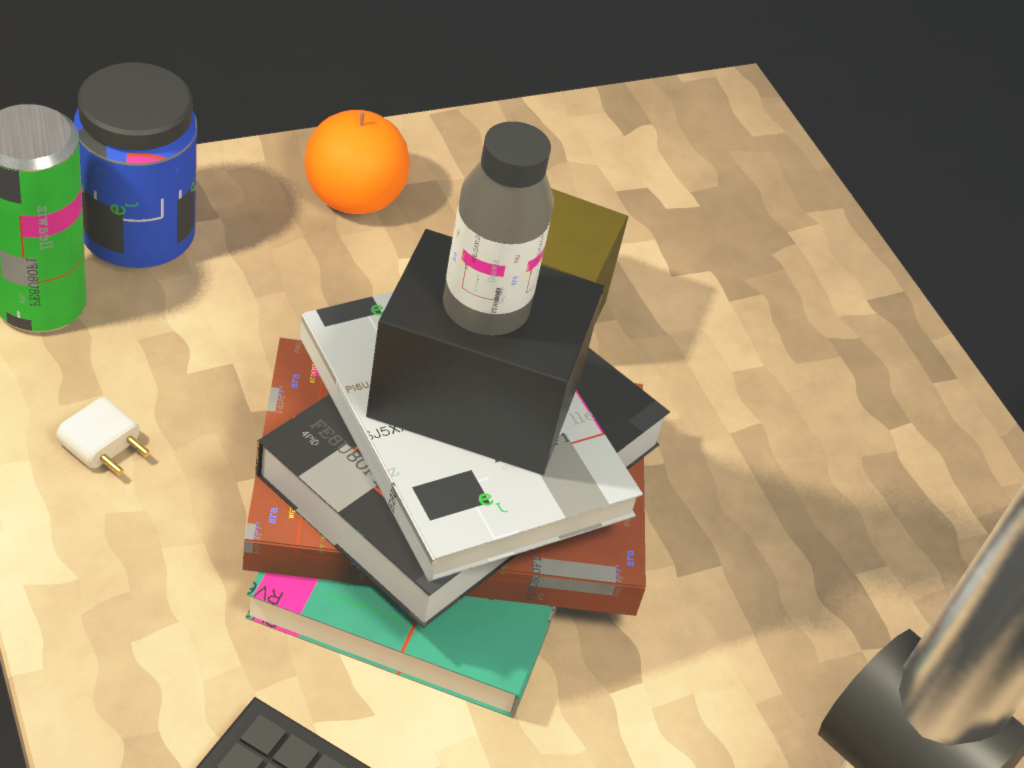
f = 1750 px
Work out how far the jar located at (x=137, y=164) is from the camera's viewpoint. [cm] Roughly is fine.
100
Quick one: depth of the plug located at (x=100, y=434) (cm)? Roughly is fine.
96
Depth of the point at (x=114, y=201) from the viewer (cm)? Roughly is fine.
102
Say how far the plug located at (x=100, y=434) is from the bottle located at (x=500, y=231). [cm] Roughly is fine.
29
